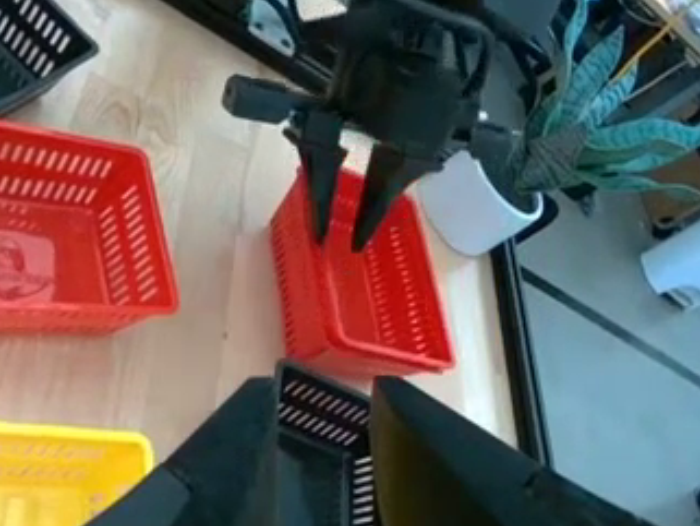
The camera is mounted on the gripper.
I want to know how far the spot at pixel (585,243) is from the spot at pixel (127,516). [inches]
Straight line: 123.2 inches.
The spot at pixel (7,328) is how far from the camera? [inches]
It's about 13.9 inches away.
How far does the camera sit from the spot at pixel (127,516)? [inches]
2.3 inches, roughly.
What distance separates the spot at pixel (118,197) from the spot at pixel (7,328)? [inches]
Estimated: 4.3 inches.
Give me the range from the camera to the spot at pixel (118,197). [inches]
Its depth is about 16.6 inches.
